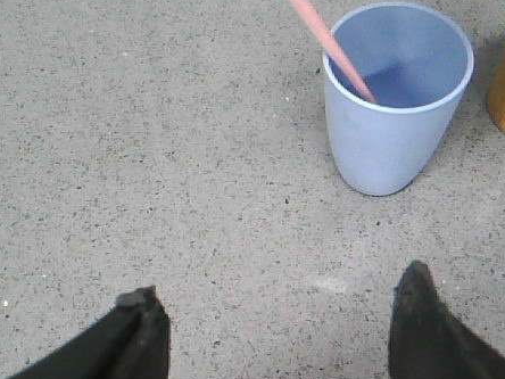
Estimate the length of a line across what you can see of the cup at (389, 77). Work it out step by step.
Physical size: about 11.3 cm
Opposite edges: (344, 179), (422, 6)
Size in pixels = sqrt((422 - 344)^2 + (179 - 6)^2) = 190 px
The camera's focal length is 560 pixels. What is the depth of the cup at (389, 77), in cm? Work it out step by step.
Depth = focal length * physical size / size in pixels = 560 * 11.3 / 190 = 33.3 cm
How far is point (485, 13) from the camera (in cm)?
45.4
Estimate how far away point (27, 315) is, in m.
0.34
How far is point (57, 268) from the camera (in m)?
0.35
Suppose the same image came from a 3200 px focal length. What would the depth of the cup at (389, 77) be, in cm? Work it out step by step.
Depth = focal length * physical size / size in pixels = 3200 * 11.3 / 190 = 190.3 cm
